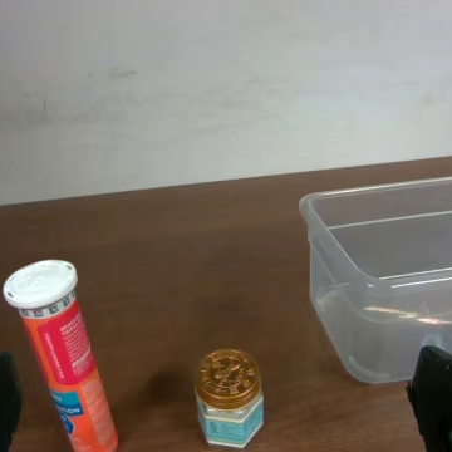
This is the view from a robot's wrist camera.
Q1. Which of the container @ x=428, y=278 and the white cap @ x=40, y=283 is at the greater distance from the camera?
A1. The container.

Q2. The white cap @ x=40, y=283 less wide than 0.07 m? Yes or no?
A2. Yes.

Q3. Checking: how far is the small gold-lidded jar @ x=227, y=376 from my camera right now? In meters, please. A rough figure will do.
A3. Approx. 0.24 m.

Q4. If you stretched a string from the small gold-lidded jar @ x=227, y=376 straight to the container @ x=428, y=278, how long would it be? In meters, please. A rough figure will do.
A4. Approx. 0.14 m.

